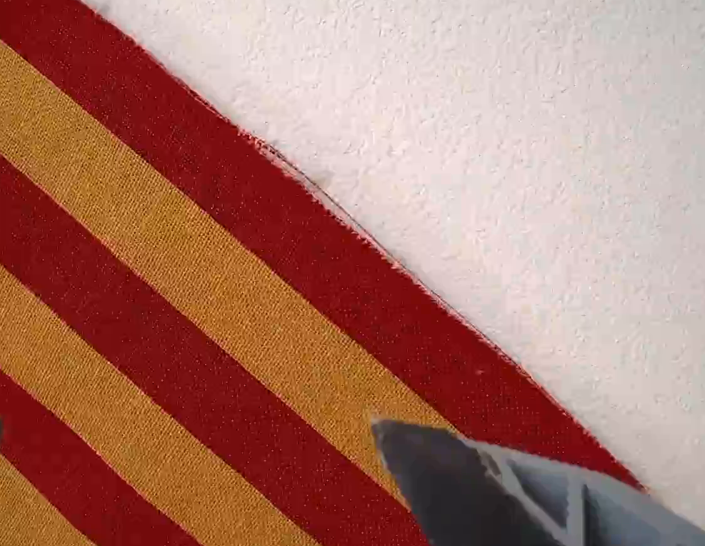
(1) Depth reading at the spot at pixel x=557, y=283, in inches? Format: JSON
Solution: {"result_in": 12.8}
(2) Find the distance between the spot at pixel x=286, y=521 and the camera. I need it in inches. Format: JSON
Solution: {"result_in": 12.9}
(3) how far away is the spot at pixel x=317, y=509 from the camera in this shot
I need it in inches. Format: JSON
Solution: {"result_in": 12.9}
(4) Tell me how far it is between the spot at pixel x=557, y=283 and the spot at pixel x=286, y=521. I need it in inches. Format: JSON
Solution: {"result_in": 7.4}
